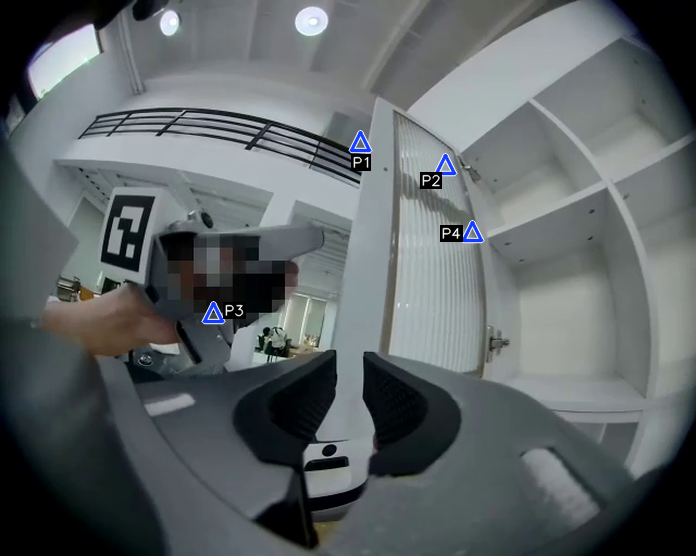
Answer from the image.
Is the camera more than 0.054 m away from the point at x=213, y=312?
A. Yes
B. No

A. Yes

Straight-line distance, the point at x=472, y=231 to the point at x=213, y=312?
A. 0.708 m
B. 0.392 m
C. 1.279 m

B. 0.392 m

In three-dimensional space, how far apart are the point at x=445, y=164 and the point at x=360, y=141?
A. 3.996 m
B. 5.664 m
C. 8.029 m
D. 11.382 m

A. 3.996 m

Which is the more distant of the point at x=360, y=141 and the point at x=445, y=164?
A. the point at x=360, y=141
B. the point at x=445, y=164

A. the point at x=360, y=141

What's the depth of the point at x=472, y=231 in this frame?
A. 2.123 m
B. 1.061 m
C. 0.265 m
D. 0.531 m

C. 0.265 m

